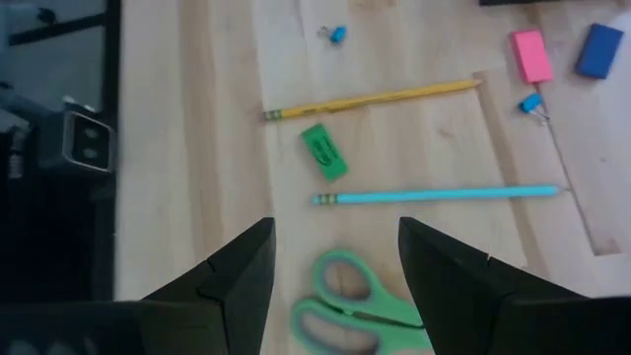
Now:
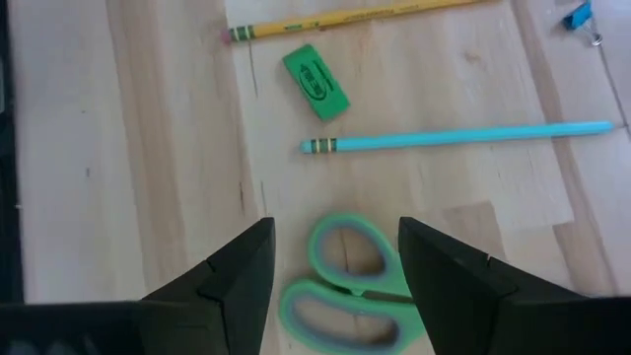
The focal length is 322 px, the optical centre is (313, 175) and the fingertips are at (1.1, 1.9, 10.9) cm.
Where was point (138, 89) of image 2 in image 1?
[199, 153]
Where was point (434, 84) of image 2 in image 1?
[415, 154]
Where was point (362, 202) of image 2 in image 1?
[356, 244]
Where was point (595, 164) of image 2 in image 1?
[545, 219]
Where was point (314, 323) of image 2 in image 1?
[315, 335]
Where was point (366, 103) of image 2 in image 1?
[361, 168]
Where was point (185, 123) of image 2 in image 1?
[230, 179]
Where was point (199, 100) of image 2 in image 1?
[240, 162]
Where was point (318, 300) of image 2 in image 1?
[319, 316]
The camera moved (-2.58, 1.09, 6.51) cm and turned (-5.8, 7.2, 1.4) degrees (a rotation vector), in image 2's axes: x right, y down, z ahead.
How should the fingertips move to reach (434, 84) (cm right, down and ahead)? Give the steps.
Same point in image 1: (415, 154)
Lens distortion: small
Without the rotation = (415, 154) rotated by (5.8, -7.2, -1.4) degrees = (372, 120)
Disparity in x = 372 - 434 = -62 px
Pixels from centre = 372 - 313 = 59 px
Depth = (focal length * move right - pixels from centre * move ahead) / disparity = (322 * (-2.58) - 59 * 6.51) / (-62) = (-830.76 - 384.09) / (-62) = -1214.85 / (-62) = 19.6 cm
Right of the camera = (x - centre x) * depth / focal length = (434 - 313) * 19.6 / 322 = 7.4 cm
Down from the camera = (y - centre y) * depth / focal length = (84 - 175) * 19.6 / 322 = -5.5 cm
From the fingertips = (right, down, depth) - fingertips = (7.4, -5.5, 19.6) - (1.1, 1.9, 10.9) = (6.3, -7.4, 8.7) cm
Would the fingertips close on that exact spot? no
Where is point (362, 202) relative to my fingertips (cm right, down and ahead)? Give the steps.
Same point in image 1: (356, 244)
Lens distortion: small
Without the rotation = (356, 244) rotated by (5.8, -7.2, -1.4) degrees = (316, 209)
Disparity in x = 316 - 362 = -46 px
Pixels from centre = 316 - 313 = 3 px
Depth = (focal length * move right - pixels from centre * move ahead) / disparity = (322 * (-2.58) - 3 * 6.51) / (-46) = (-830.76 - 19.53) / (-46) = -850.29 / (-46) = 18.5 cm
Right of the camera = (x - centre x) * depth / focal length = (362 - 313) * 18.5 / 322 = 2.8 cm
Down from the camera = (y - centre y) * depth / focal length = (202 - 175) * 18.5 / 322 = 1.6 cm
From the fingertips = (right, down, depth) - fingertips = (2.8, 1.6, 18.5) - (1.1, 1.9, 10.9) = (1.7, -0.3, 7.6) cm
Would the fingertips close on that exact spot? no
